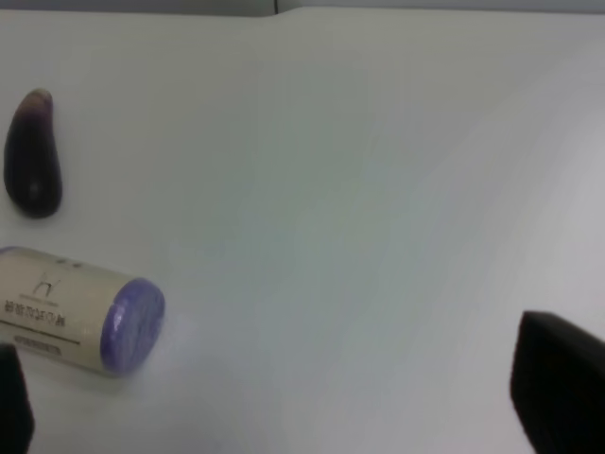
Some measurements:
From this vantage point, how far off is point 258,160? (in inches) 19.6 inches
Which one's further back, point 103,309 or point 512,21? point 512,21
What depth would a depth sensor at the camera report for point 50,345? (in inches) 14.2 inches
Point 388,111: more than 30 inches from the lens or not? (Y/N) N
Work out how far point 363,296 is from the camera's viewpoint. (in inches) 16.5 inches
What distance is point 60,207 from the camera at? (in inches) 18.8 inches
